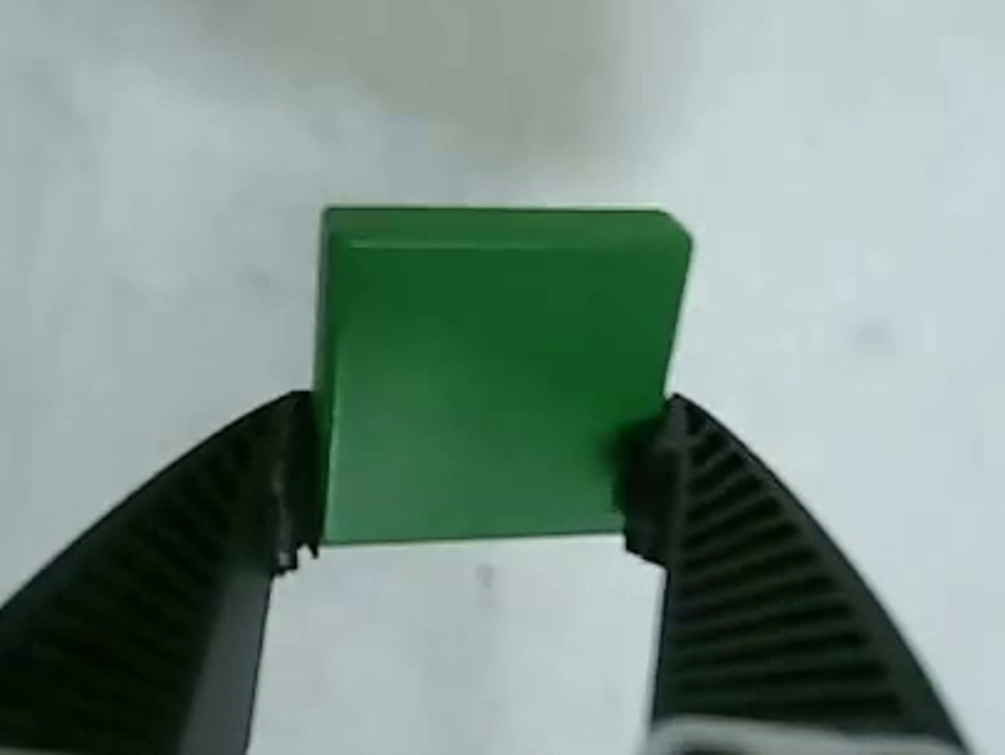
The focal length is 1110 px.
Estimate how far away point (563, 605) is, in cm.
19.2
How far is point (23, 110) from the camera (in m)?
0.170
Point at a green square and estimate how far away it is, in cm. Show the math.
Location: (501, 372)
Opposite edges: (315, 376), (667, 376)
Size in the image = 667 - 315 = 352 px
True size ~ 3.9 cm
Depth = focal length * true size / size in the image = 1110 * 3.9 / 352 = 12.3 cm
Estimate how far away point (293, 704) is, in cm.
21.9
